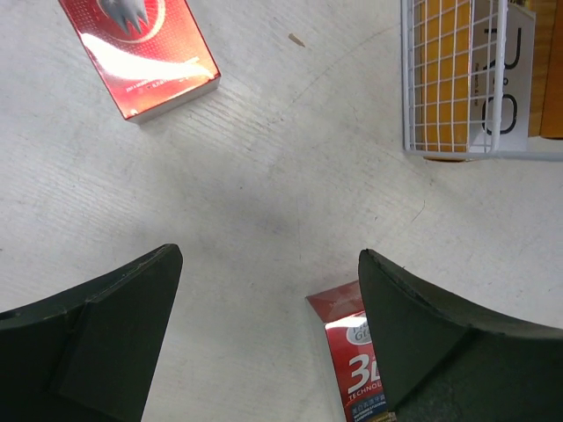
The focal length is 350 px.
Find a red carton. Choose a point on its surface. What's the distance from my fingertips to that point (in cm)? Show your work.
Where the fingertips would meet: at (267, 254), depth ~ 14.9 cm
Red carton: at (145, 47), depth ~ 17.0 cm
Ahead = object depth - fingertip depth = 17.0 - 14.9 = 2.1 cm
Right of the fingertips ~ -6.1 cm
Down from the fingertips ~ -10.0 cm
Straight-line distance = sqrt(ahead**2 + right**2 + down**2) = sqrt(2.1**2 + (-6.1)**2 + (-10.0)**2) = 11.9 cm
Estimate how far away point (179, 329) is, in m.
0.248
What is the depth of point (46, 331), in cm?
6.3
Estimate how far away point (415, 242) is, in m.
0.276
